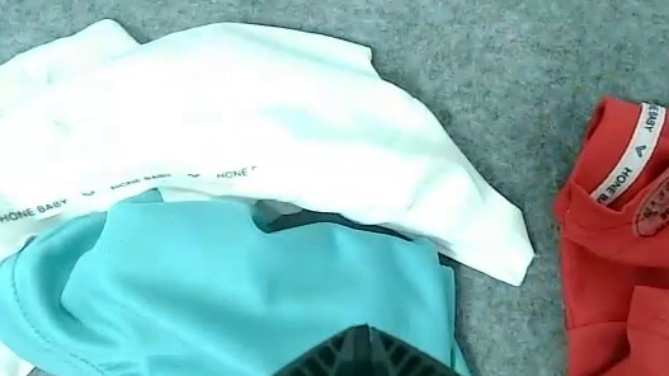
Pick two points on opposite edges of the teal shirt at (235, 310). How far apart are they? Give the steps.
Actual size ~ 17.3 cm
Opposite edges: (48, 372), (432, 246)
Apparent size = sqrt((432 - 48)**2 + (372 - 246)**2) = 404 px
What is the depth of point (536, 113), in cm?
27.6
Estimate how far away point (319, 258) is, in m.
0.233
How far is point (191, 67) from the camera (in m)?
0.233
